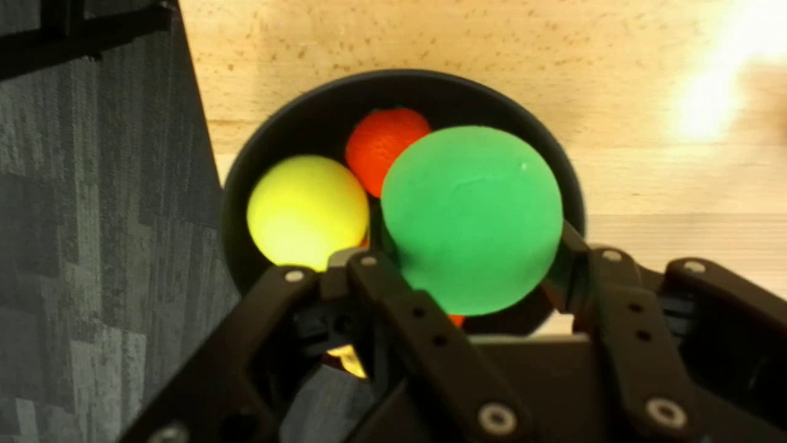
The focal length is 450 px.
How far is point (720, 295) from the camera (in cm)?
10.7
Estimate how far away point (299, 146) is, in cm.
23.0
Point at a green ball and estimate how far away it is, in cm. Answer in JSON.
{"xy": [471, 191], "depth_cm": 13.3}
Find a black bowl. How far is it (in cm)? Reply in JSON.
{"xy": [310, 127], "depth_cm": 22.1}
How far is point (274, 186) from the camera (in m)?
0.20
